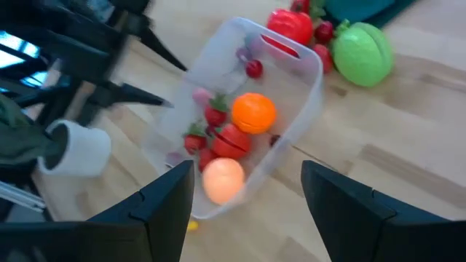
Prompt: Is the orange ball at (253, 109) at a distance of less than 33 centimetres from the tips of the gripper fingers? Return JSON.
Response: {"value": true}

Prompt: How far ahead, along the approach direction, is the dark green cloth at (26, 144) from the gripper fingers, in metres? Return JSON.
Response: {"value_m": 0.219}

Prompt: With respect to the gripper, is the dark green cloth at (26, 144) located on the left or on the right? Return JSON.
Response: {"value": "left"}

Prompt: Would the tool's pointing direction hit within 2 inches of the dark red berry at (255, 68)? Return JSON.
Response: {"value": true}

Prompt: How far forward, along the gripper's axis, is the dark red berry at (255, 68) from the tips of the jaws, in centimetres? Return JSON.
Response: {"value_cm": 22.3}

